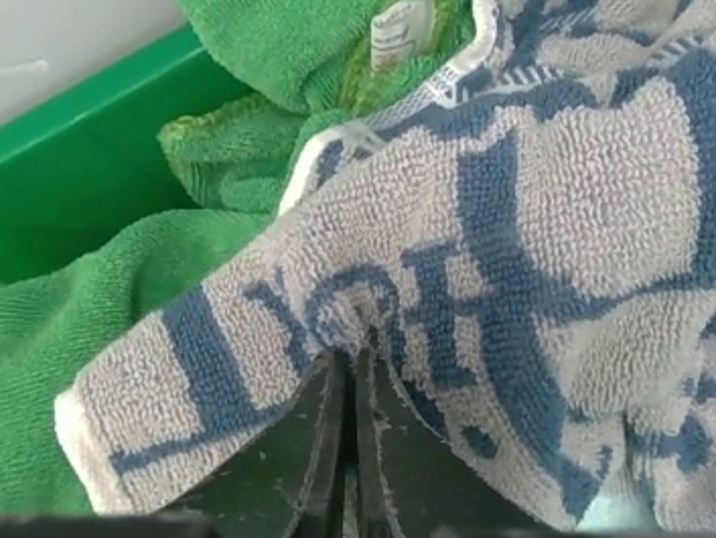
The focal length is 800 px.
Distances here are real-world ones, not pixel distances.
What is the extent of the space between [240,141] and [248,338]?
79 millimetres

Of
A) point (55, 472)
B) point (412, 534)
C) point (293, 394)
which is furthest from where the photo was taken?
point (55, 472)

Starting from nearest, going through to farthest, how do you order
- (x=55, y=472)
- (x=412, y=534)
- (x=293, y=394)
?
(x=412, y=534) < (x=293, y=394) < (x=55, y=472)

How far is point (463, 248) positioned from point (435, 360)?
1.9 cm

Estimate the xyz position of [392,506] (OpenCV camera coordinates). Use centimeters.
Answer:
(0.3, 2.4, 7.9)

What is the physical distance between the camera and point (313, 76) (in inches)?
7.48

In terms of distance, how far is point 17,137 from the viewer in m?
0.20

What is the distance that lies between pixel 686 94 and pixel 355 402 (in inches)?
2.80

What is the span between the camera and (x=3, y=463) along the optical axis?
165 mm

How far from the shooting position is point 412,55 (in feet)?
0.60

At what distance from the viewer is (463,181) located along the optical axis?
0.13 metres

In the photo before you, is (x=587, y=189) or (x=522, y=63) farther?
(x=522, y=63)

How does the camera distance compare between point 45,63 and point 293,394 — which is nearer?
point 293,394

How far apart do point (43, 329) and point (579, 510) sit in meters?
0.12

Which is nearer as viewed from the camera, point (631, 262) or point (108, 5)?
point (631, 262)

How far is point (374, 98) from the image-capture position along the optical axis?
18.4 centimetres

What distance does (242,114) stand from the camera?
0.20 metres

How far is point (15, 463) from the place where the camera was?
0.17m

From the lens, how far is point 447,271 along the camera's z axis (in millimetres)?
128

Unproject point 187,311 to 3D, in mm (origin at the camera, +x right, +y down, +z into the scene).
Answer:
(-28, 7, 134)

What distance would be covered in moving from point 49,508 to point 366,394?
0.277 feet

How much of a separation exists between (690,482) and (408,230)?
0.261ft

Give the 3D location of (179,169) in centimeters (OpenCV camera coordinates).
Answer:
(-4.5, -2.5, 20.2)
